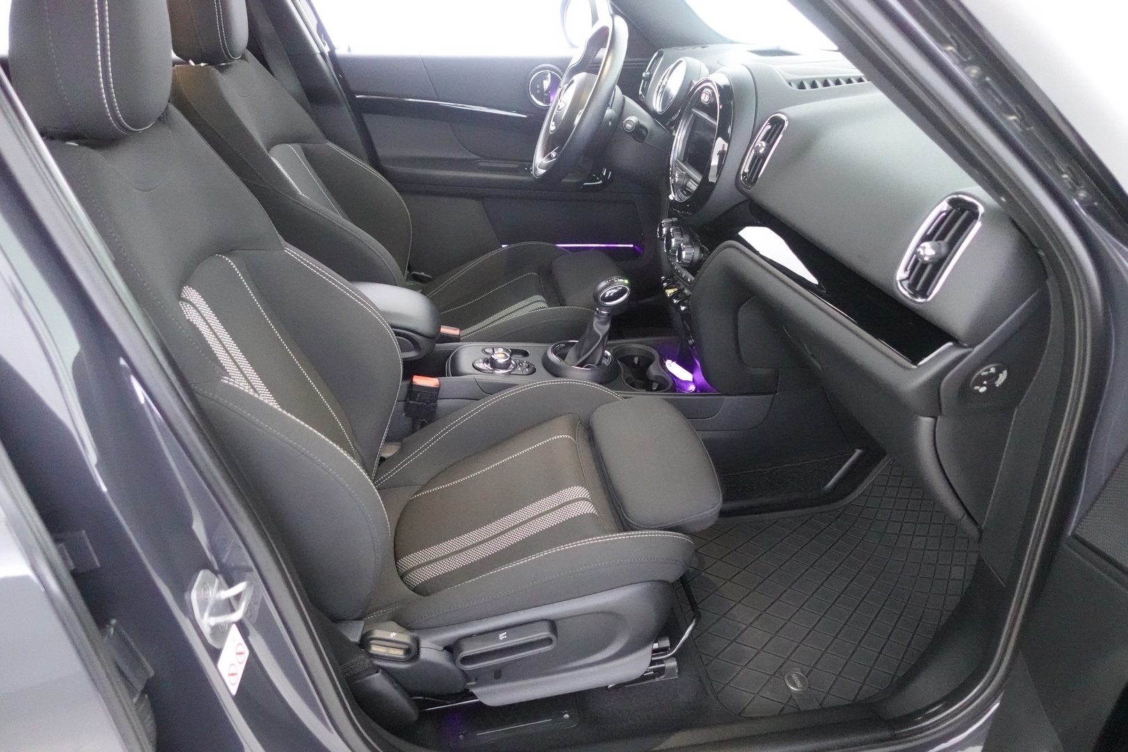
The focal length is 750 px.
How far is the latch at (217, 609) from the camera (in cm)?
66.9
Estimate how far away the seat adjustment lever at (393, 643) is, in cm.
103.8
